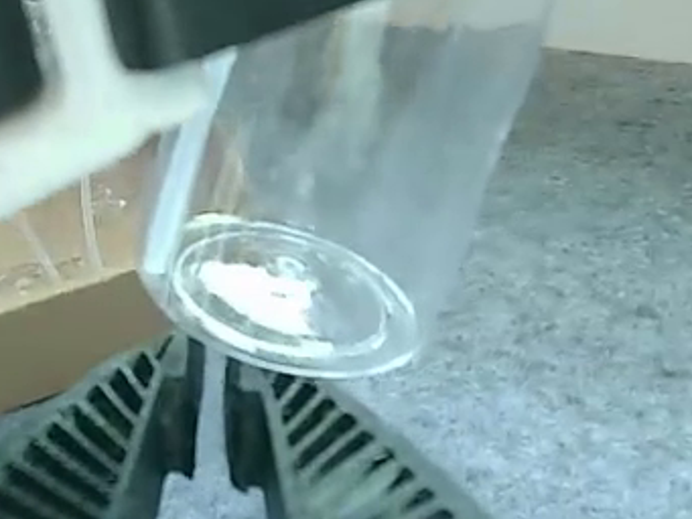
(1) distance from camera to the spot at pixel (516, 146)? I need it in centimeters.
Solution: approximately 38.7 centimeters
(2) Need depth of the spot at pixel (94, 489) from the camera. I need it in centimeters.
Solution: approximately 9.7 centimeters
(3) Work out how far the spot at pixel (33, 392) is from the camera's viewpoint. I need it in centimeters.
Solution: approximately 28.6 centimeters
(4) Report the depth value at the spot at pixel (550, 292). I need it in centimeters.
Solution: approximately 31.4 centimeters
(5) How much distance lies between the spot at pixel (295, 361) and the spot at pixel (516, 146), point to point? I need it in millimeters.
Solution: approximately 290 millimeters
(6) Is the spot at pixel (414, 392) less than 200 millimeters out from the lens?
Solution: no
